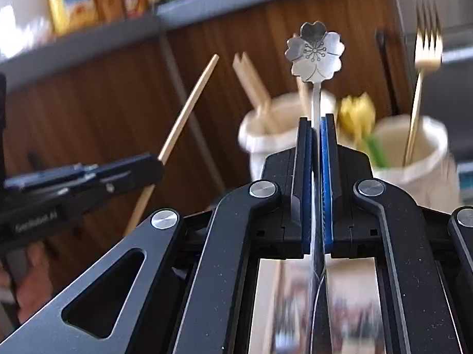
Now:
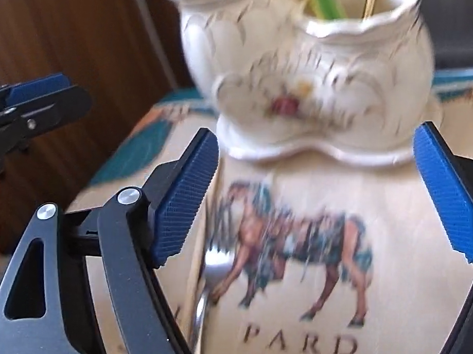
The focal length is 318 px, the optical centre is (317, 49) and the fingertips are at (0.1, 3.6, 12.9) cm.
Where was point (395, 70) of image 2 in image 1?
[431, 203]
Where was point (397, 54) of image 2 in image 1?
[433, 192]
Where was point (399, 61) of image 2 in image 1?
[433, 200]
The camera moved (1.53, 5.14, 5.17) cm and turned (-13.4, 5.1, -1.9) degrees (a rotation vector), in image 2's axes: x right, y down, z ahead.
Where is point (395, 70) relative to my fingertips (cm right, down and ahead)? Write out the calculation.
In image 1: (431, 203)
Lens distortion: too large to triangulate
Depth ≈ 17.5 cm
Right of the camera = (x - centre x) × depth / focal length = (395 - 317) × 17.5 / 318 = 4.3 cm
Down from the camera = (y - centre y) × depth / focal length = (70 - 49) × 17.5 / 318 = 1.2 cm
Offset = (right, down, depth) - fingertips = (4.3, 1.2, 17.5) - (0.1, 3.6, 12.9) = (4.2, -2.4, 4.6) cm
Between the fingers? no
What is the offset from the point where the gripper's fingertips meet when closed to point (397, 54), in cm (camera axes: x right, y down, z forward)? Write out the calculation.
In image 1: (433, 192)
Lens distortion: too large to triangulate
Depth ≈ 17.4 cm
Right of the camera = (x - centre x) × depth / focal length = (397 - 317) × 17.4 / 318 = 4.4 cm
Down from the camera = (y - centre y) × depth / focal length = (54 - 49) × 17.4 / 318 = 0.3 cm
Offset = (right, down, depth) - fingertips = (4.4, 0.3, 17.4) - (0.1, 3.6, 12.9) = (4.3, -3.3, 4.5) cm
Between the fingers? no
